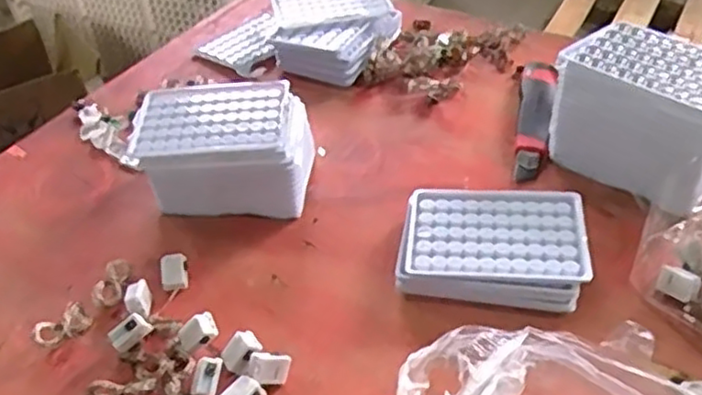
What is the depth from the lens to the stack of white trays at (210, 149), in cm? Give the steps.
Edge pixels: (128, 149), (315, 149)
Actual size across the view ~ 16.3 cm
Size in pixels = 315 - 128 = 187 px
Focal length ~ 690 px
Distance from the camera = focal length * actual size / size in pixels = 690 * 16.3 / 187 = 60.1 cm
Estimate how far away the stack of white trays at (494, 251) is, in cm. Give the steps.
Edge pixels: (398, 247), (593, 268)
Actual size across the view ~ 15.1 cm
Size in pixels = sqrt((593 - 398)**2 + (268 - 247)**2) = 196 px
Distance from the camera = focal length * actual size / size in pixels = 690 * 15.1 / 196 = 53.2 cm
